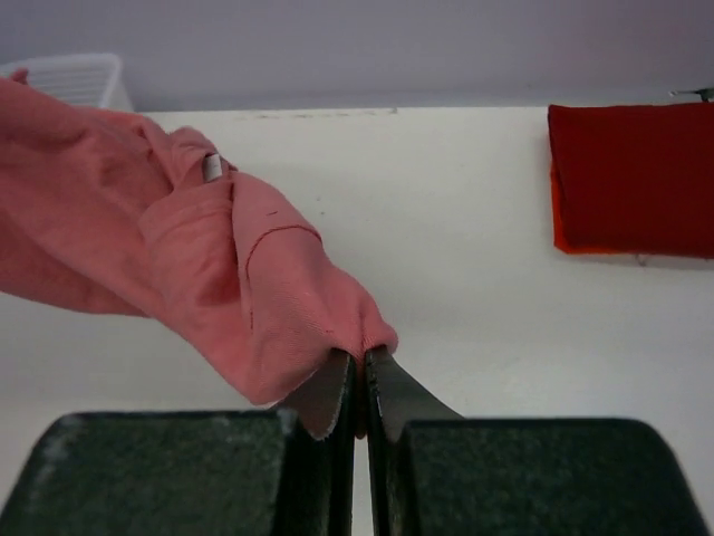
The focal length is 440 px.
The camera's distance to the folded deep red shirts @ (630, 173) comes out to 0.539 m.
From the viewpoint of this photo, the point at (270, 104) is 0.783 m away.
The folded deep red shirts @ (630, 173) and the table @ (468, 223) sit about 0.208 m from each other.
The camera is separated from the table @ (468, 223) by 0.615 m.
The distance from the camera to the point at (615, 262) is 0.560 m.
